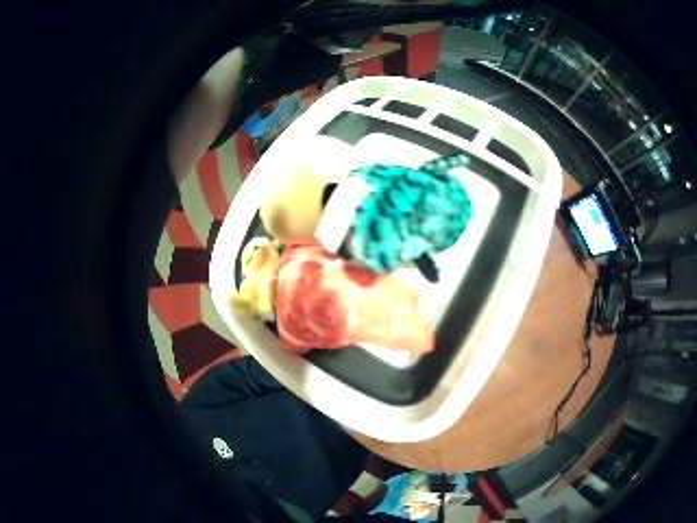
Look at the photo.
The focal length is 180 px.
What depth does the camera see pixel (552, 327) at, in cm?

The camera is 23.4 cm from pixel (552, 327).

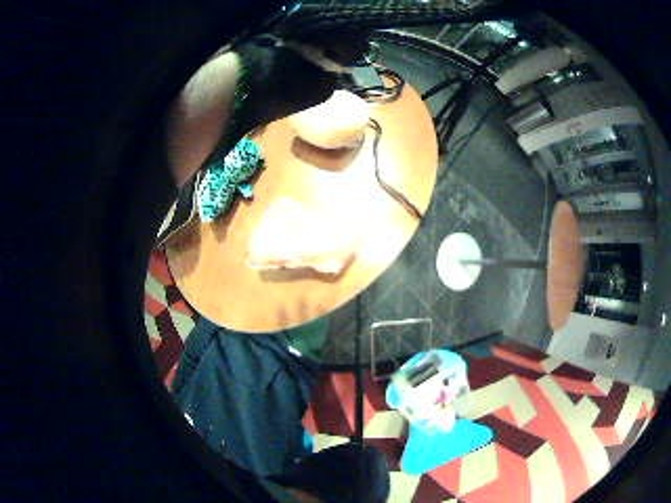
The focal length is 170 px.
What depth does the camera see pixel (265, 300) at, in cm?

The camera is 23.9 cm from pixel (265, 300).

